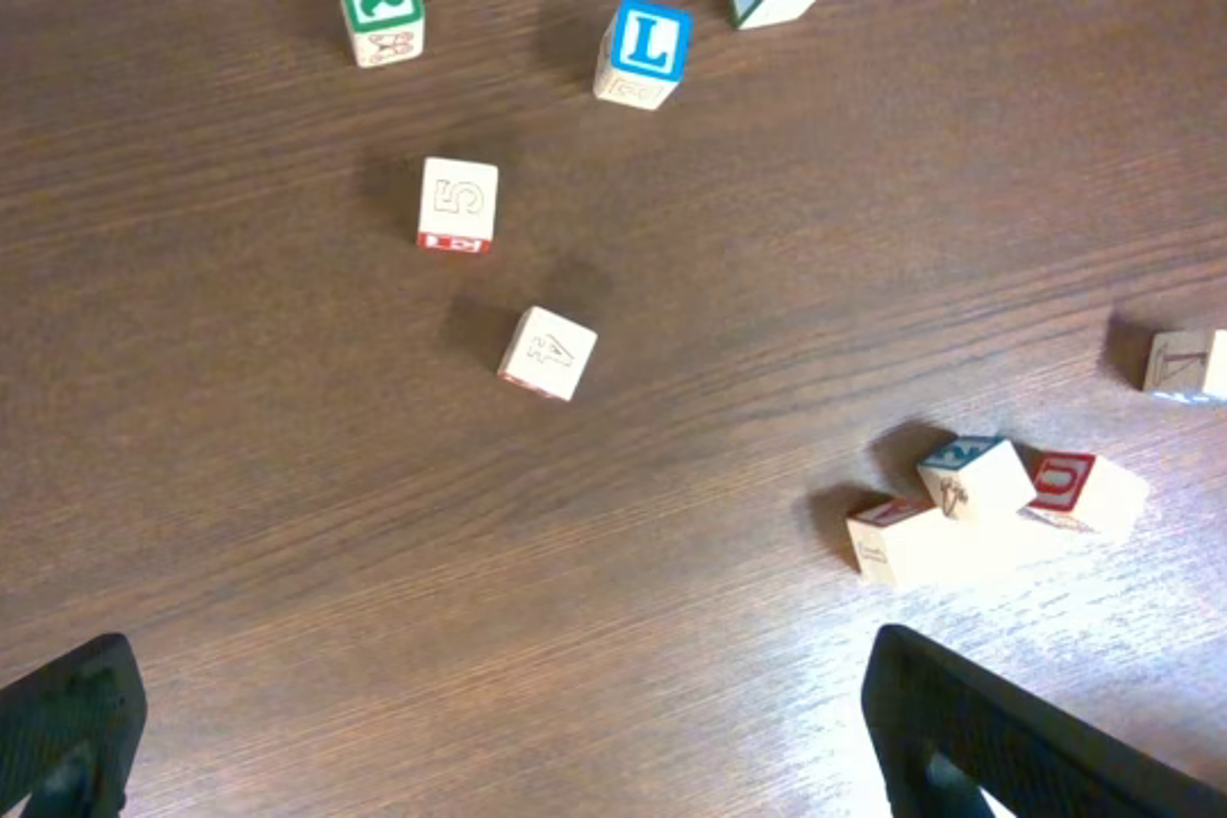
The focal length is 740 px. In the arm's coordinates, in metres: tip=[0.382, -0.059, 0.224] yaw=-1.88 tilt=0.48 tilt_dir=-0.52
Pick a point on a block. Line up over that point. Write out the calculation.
Block: pixel (646, 42)
Where the gripper would land: (447, 494)
Gap right in the picture ≈ 0.080 m
Gap up in the picture ≈ 0.191 m
Picture right, in the arm's axes = (cos(yaw), sin(yaw)) = (cos(-1.88), sin(-1.88)) = (-0.304, -0.953)
Picture up, in the arm's axes = (-sin(yaw), cos(yaw)) = (0.953, -0.304)
Move = gap right * picture right + gap up * picture up = 0.080 * (-0.304, -0.953) + 0.191 * (0.953, -0.304) = (0.158, -0.134) m
Goal = tip + move = (0.382, -0.059) + (0.158, -0.134) = (0.540, -0.193) m
Length of the move = sqrt(0.158^2 + (-0.134)^2) = 0.207 m
Lined up before moving (within 0.02 m)? 0.207 >= 0.02, so no
